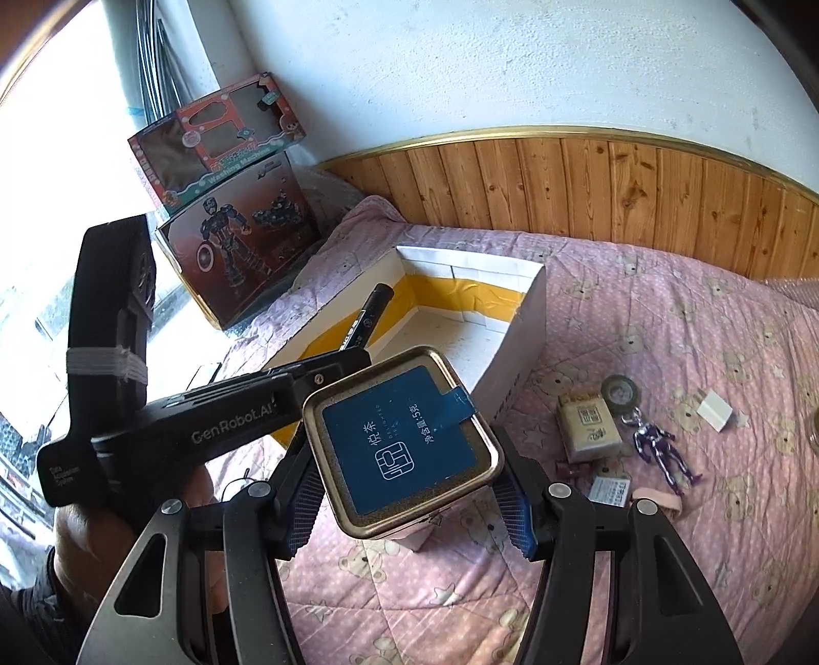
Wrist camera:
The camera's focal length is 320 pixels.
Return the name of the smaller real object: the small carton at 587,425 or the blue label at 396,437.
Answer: the blue label
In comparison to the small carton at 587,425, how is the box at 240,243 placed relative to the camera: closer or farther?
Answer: farther
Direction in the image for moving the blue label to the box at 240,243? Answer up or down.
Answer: up
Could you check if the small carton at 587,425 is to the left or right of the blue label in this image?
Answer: right
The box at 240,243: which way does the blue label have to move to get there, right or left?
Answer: left
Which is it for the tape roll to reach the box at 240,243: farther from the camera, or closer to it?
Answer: farther
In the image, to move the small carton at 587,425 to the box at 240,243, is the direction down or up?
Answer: up
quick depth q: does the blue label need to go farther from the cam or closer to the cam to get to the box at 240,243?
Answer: farther
